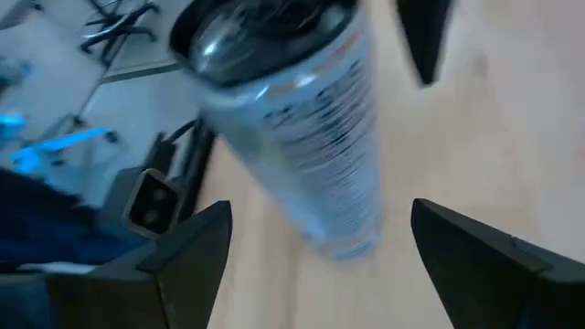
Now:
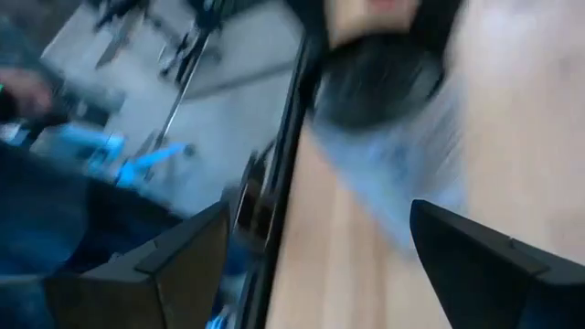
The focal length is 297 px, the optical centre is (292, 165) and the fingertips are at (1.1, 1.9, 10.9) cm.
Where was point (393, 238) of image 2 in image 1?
[309, 235]
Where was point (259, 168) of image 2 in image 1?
[166, 150]
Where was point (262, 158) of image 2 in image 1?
[172, 140]
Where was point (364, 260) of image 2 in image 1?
[277, 258]
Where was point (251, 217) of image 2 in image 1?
[149, 206]
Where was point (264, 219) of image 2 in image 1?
[168, 209]
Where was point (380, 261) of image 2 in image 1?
[294, 260]
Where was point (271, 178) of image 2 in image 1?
[182, 163]
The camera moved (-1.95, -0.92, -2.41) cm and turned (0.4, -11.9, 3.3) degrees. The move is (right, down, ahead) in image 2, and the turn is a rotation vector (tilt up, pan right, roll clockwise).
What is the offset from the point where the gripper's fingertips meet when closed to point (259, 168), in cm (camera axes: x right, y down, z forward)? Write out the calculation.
Same point in image 1: (166, 150)
Lens distortion: small
Without the rotation = (166, 150) rotated by (-0.4, 11.9, -3.3) degrees = (233, 158)
Disparity in x = 233 - 259 = -26 px
Pixels from centre = 233 - 292 = -59 px
Depth = (focal length * move right - pixels from centre * move ahead) / disparity = (297 * (-1.95) - (-59) * (-2.41)) / (-26) = (-579.15 - 142.19) / (-26) = -721.34 / (-26) = 27.7 cm
Right of the camera = (x - centre x) * depth / focal length = (259 - 292) * 27.7 / 297 = -3.1 cm
Down from the camera = (y - centre y) * depth / focal length = (168 - 165) * 27.7 / 297 = 0.3 cm
Offset = (right, down, depth) - fingertips = (-3.1, 0.3, 27.7) - (1.1, 1.9, 10.9) = (-4.2, -1.6, 16.8) cm
Would closing now pinch that exact spot? no
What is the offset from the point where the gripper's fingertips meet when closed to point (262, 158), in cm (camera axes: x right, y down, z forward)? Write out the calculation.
Same point in image 1: (172, 140)
Lens distortion: small
Without the rotation = (172, 140) rotated by (-0.4, 11.9, -3.3) degrees = (238, 148)
Disparity in x = 238 - 262 = -24 px
Pixels from centre = 238 - 292 = -54 px
Depth = (focal length * move right - pixels from centre * move ahead) / disparity = (297 * (-1.95) - (-54) * (-2.41)) / (-24) = (-579.15 - 130.14) / (-24) = -709.29 / (-24) = 29.6 cm
Right of the camera = (x - centre x) * depth / focal length = (262 - 292) * 29.6 / 297 = -3.0 cm
Down from the camera = (y - centre y) * depth / focal length = (158 - 165) * 29.6 / 297 = -0.7 cm
Offset = (right, down, depth) - fingertips = (-3.0, -0.7, 29.6) - (1.1, 1.9, 10.9) = (-4.1, -2.6, 18.7) cm
Would closing now pinch that exact spot? no
